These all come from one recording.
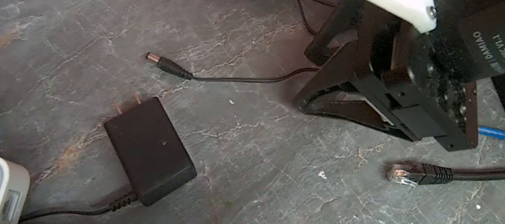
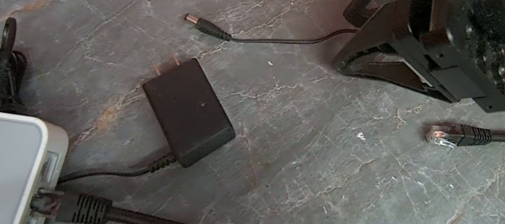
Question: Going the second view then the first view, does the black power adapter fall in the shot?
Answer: yes

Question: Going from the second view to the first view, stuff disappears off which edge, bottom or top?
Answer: bottom

